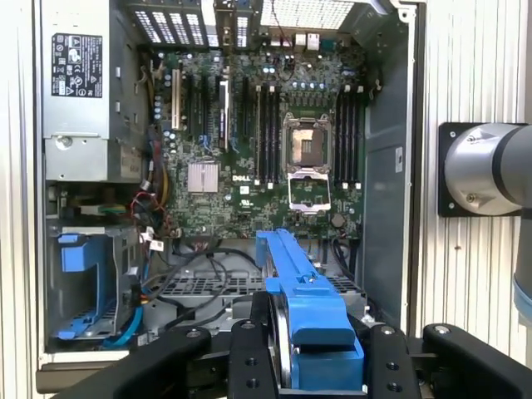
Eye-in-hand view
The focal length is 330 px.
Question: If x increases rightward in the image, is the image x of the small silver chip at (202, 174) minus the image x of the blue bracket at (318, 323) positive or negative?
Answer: Negative

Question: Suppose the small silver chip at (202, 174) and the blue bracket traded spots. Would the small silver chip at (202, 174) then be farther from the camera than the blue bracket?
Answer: No

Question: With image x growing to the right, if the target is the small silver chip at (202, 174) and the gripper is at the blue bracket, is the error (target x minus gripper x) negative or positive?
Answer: Negative

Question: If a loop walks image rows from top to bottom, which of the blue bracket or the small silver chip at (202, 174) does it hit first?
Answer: The small silver chip

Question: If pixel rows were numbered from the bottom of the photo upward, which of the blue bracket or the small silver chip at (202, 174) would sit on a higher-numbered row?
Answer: The small silver chip

